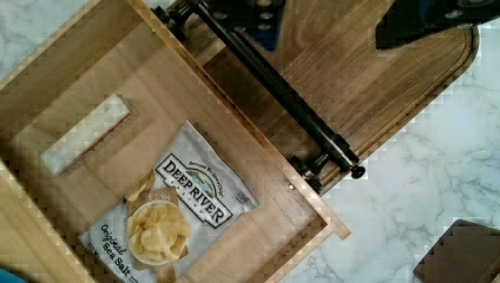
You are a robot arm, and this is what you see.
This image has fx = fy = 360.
Query: I'm wondering how far the handle at (x=277, y=89) is from the chip bag at (x=171, y=217). (in inches) Number only.
Result: 7.2
Query: I'm wondering how far the drawer at (x=248, y=177) is from the small white block at (x=85, y=133). (in inches) Number only.
Result: 7.7
Query: How far should the jaws open to grab the small white block in inches? Number only.
Result: 1.2
Query: What's the range from the camera to the handle in inches? Number only.
Result: 15.2
Query: I need the length of the small white block. (in inches) Number only.
Result: 4.5
